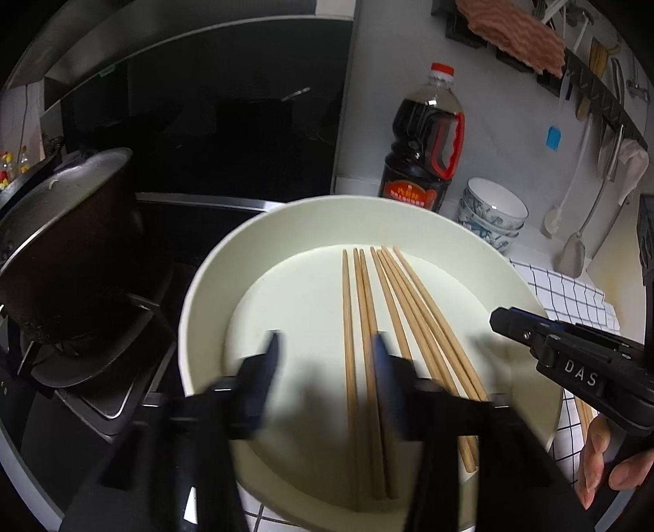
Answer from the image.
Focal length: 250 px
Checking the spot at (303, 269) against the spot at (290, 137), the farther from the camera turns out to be the spot at (290, 137).
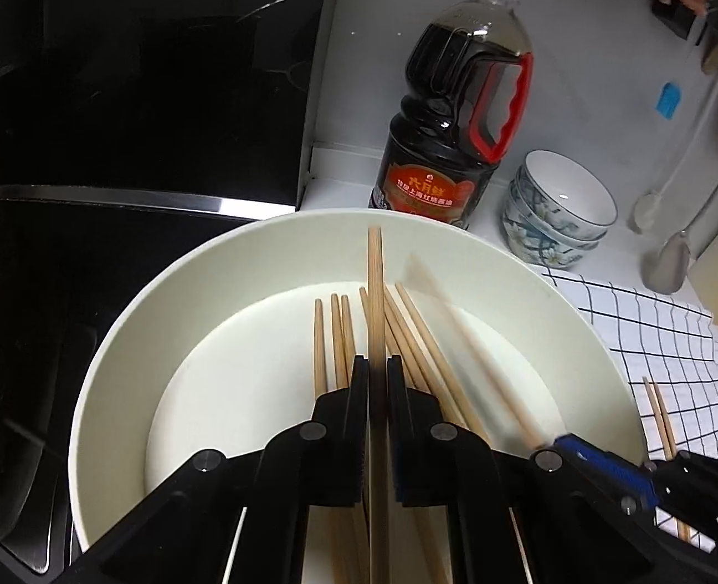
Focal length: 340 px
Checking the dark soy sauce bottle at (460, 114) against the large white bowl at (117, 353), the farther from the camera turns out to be the dark soy sauce bottle.
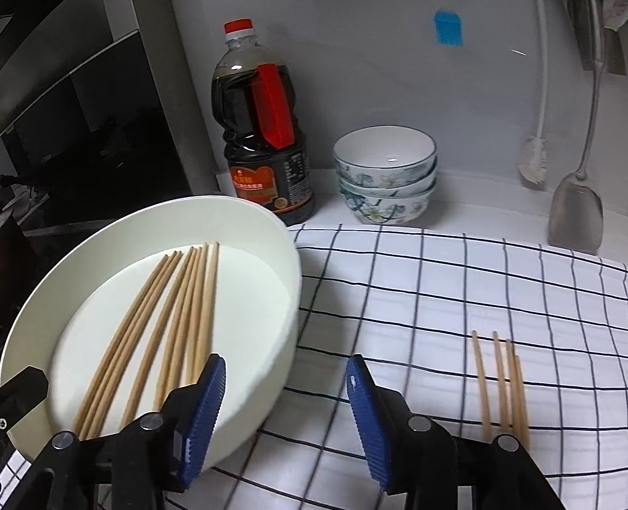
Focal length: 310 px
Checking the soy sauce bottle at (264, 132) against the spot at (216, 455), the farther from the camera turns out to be the soy sauce bottle at (264, 132).
